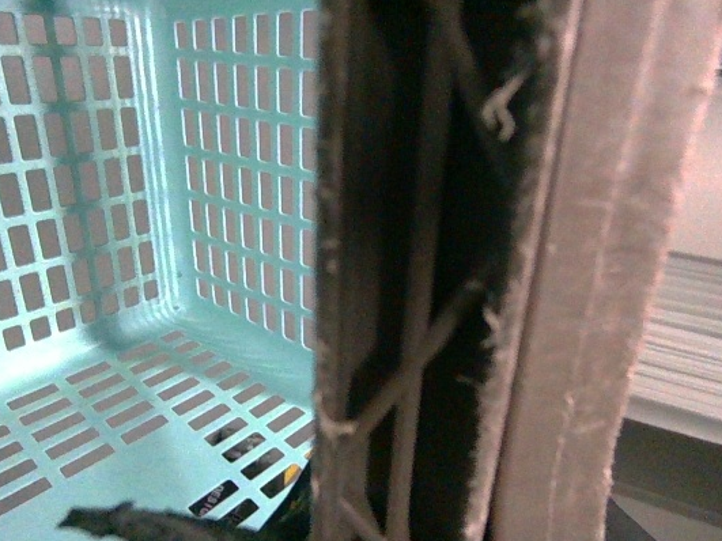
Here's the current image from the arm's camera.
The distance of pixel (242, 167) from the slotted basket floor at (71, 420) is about one hundred sixty millimetres.
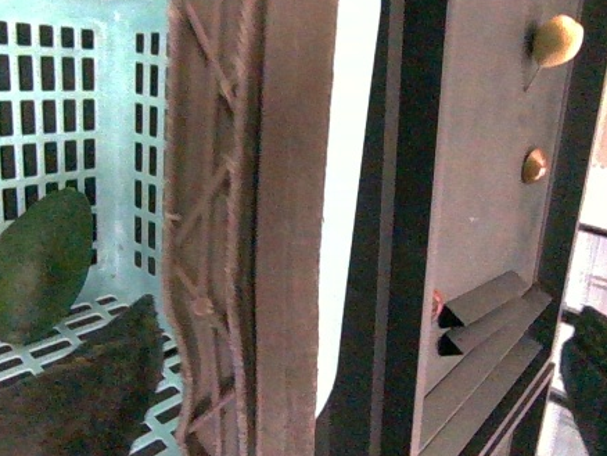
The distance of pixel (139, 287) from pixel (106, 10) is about one hundred ninety-four millimetres.
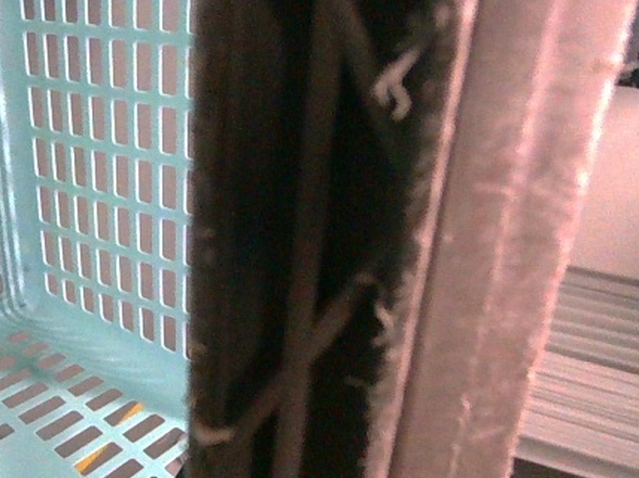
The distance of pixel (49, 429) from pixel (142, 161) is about one hundred thirty-three millimetres.
